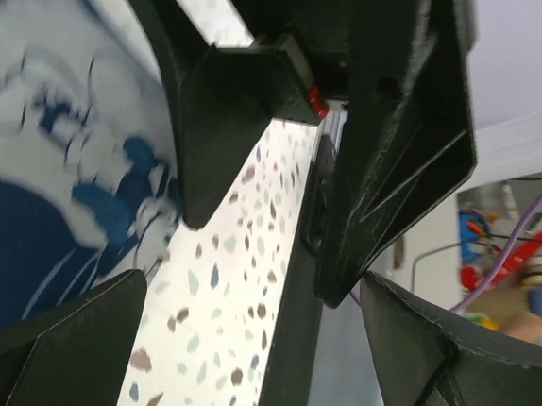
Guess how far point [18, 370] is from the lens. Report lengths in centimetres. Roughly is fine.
7 cm
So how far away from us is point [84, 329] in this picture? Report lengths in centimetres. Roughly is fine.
10 cm
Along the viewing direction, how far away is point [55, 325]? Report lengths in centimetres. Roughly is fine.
9 cm
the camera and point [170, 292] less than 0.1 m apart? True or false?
False
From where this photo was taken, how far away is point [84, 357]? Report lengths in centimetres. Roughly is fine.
10 cm
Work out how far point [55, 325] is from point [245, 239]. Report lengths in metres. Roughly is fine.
0.28 m
